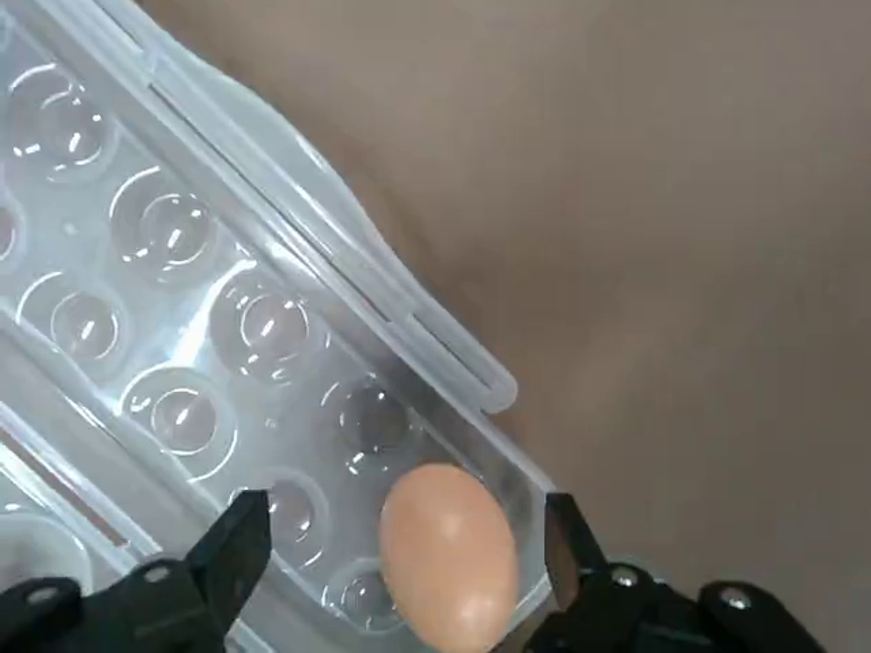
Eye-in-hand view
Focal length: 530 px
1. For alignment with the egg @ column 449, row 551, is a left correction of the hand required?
No.
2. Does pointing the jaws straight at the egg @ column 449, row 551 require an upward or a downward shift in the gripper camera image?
Down.
